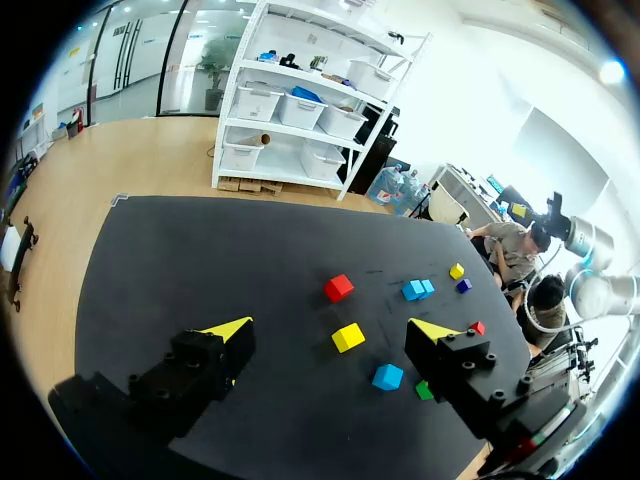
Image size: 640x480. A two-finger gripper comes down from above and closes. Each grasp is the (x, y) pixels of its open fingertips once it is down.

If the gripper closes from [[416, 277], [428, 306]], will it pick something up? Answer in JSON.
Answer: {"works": true}

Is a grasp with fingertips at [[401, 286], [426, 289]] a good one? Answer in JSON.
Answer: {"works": true}

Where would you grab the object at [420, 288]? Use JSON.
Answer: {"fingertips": [[407, 278], [418, 307]]}

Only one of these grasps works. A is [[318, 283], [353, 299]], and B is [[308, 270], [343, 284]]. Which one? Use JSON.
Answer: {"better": "A", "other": "finger_hits_object"}

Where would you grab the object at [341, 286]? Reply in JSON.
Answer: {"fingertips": [[328, 275], [345, 309]]}

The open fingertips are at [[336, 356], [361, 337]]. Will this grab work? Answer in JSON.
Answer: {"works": true}

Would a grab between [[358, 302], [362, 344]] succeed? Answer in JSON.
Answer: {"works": false, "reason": "slips"}

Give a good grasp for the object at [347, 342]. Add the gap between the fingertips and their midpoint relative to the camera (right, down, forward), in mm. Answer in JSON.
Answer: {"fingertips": [[331, 355], [353, 322]], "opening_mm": 67, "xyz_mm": [20, 137, 286]}

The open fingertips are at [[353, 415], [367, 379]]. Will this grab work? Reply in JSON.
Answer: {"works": false, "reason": "slips"}

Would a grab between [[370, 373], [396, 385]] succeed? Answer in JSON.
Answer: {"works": true}

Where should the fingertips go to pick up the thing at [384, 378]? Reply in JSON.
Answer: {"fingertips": [[365, 368], [397, 395]]}

